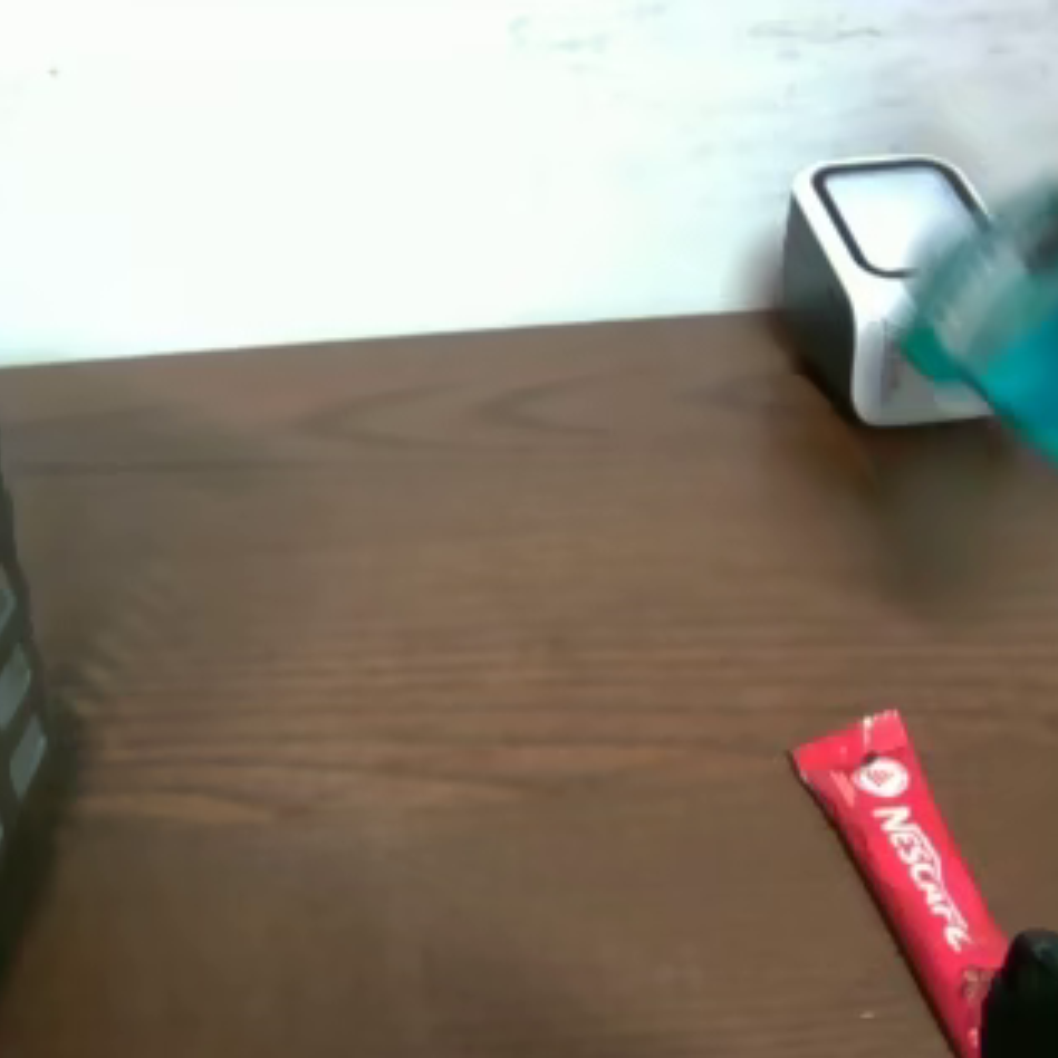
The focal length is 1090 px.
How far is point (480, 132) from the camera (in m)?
0.54
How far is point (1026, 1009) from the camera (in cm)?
8.9
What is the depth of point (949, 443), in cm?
48.4
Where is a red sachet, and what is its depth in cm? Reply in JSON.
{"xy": [858, 768], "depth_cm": 31.3}
